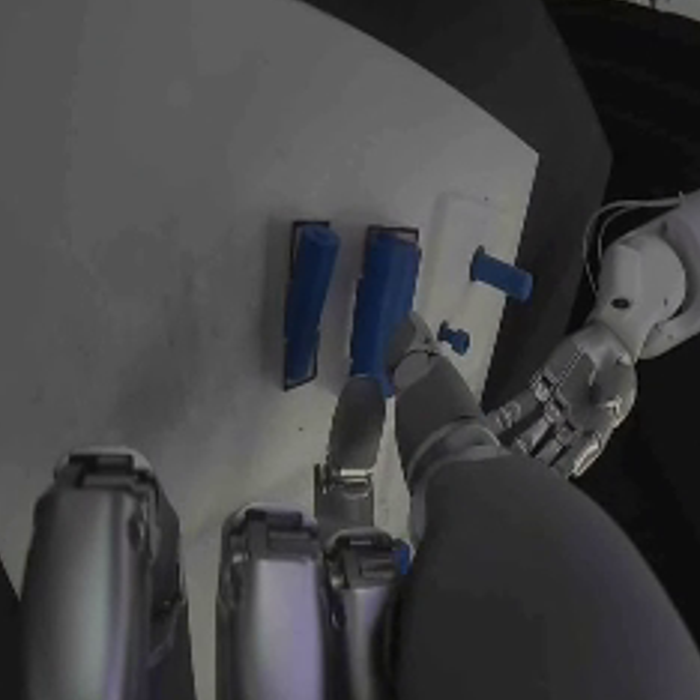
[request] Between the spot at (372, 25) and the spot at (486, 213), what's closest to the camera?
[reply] The spot at (372, 25)
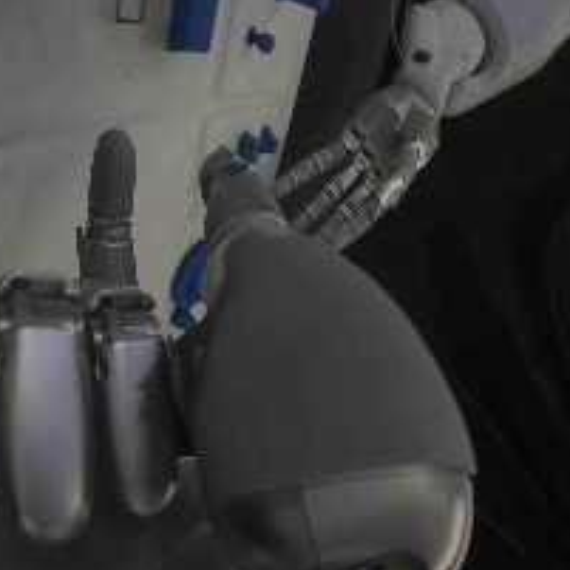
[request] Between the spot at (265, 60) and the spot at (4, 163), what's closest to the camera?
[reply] The spot at (4, 163)
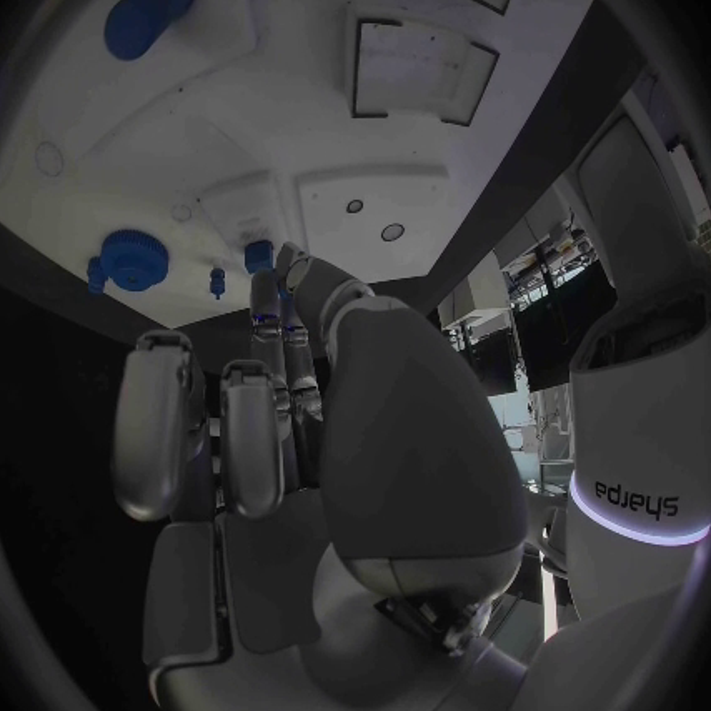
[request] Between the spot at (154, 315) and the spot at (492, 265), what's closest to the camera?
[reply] The spot at (154, 315)
